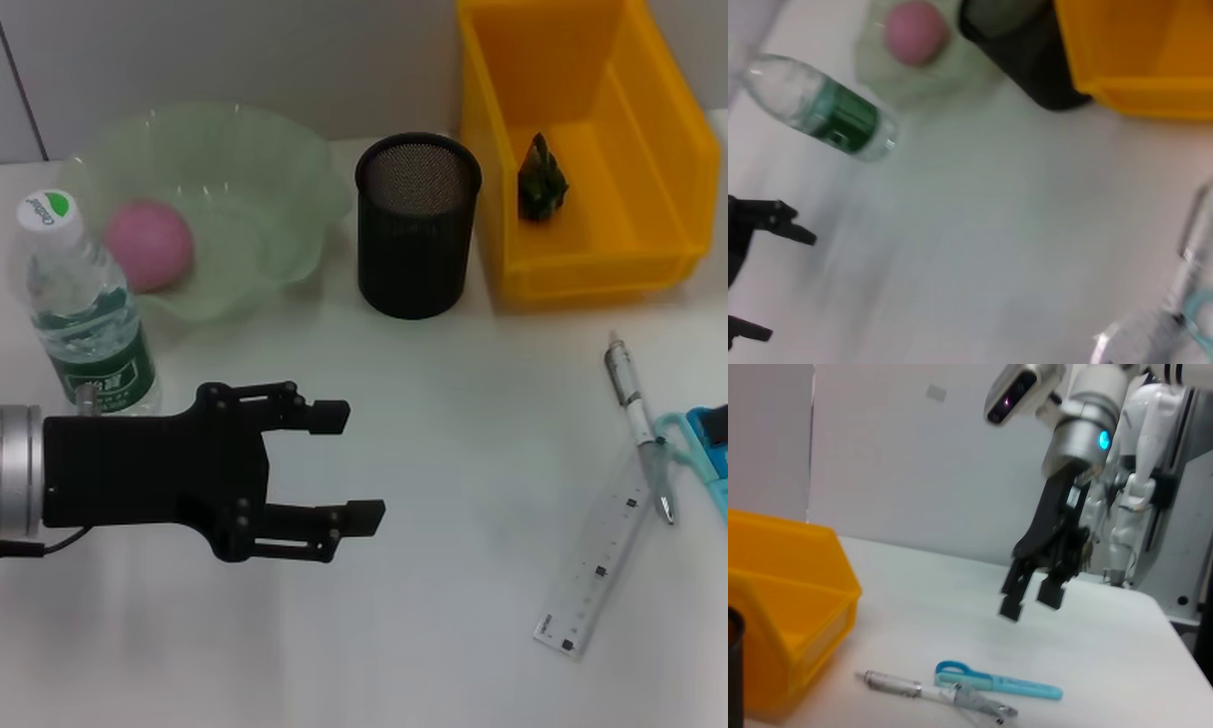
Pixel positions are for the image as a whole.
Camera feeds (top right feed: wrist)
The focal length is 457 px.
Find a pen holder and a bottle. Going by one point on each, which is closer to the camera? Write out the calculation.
Pen holder: at (1023, 52), depth ≈ 30.3 cm
Bottle: at (827, 110), depth ≈ 41.6 cm
Depths: 30.3 < 41.6
Closer to the camera: pen holder
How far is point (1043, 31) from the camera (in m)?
0.287
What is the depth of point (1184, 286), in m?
0.257
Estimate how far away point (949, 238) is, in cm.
39.2
